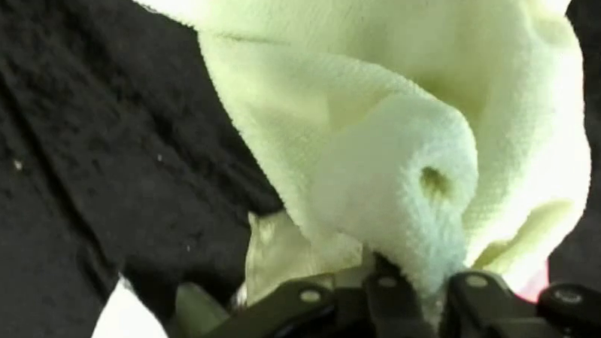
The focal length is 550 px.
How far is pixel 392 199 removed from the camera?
0.133 meters

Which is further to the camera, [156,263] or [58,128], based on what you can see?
[156,263]

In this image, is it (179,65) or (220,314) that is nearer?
(179,65)

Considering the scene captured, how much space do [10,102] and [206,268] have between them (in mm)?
129

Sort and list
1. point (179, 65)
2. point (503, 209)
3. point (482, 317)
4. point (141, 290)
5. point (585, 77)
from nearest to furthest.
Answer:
point (482, 317) → point (503, 209) → point (179, 65) → point (585, 77) → point (141, 290)

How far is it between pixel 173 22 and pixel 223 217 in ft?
0.340

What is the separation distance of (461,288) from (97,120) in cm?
19.5

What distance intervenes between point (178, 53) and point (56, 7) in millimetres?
53

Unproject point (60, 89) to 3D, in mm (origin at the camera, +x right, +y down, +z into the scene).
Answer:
(-109, -36, 252)

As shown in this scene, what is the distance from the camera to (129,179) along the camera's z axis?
27.6 centimetres

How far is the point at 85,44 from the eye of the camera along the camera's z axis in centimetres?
24.4

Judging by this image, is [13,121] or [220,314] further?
[220,314]

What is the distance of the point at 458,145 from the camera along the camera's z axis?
5.42 inches

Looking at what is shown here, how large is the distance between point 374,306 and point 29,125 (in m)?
0.207

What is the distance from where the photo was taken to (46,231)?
28.4 cm

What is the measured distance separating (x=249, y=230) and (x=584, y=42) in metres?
0.193

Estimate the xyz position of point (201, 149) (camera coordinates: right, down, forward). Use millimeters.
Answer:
(-49, -10, 273)

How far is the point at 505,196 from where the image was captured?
14.8cm

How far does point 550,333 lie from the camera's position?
0.100 meters

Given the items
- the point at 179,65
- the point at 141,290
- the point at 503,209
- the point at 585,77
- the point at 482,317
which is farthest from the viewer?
the point at 141,290

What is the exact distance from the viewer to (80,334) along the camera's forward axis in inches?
12.49

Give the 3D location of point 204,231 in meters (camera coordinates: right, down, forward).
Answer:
(-0.052, 0.034, 0.295)

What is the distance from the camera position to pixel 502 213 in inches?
5.84
